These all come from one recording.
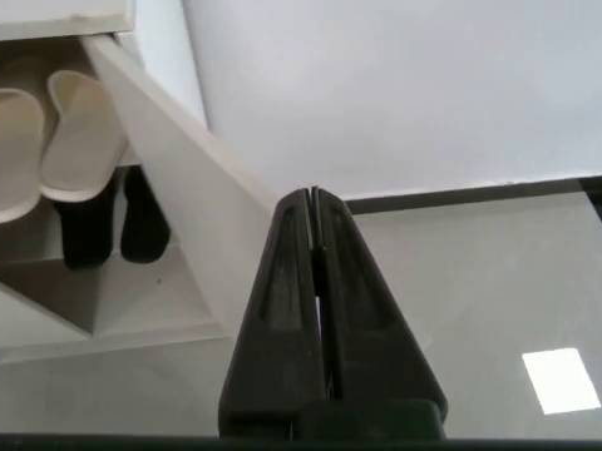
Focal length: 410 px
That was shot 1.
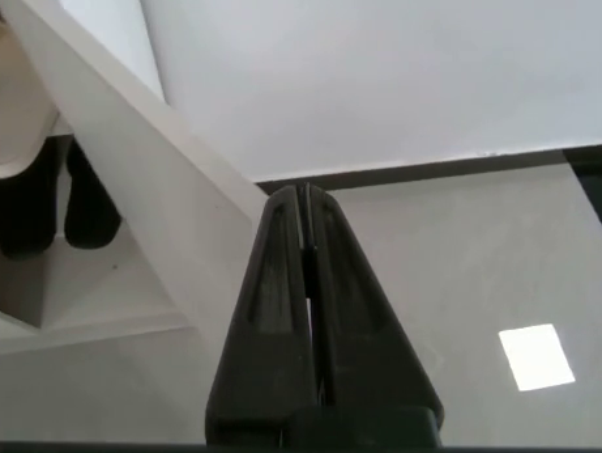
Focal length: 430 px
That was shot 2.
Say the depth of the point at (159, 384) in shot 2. It's about 83.5cm away.
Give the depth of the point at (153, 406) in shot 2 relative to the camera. About 81.7cm from the camera.
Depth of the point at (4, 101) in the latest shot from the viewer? 38.8cm, roughly.
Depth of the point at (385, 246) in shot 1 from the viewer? Its depth is about 103.8cm.
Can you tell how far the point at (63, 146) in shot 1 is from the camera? 45.1cm, roughly.
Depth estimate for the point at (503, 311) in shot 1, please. Close to 99.4cm.
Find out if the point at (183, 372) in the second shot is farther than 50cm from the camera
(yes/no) Yes
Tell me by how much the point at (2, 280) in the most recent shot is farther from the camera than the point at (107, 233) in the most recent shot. By about 17.7cm.
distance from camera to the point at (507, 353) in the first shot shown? The depth is 95.5cm.
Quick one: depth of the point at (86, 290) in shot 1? 84.0cm, roughly.
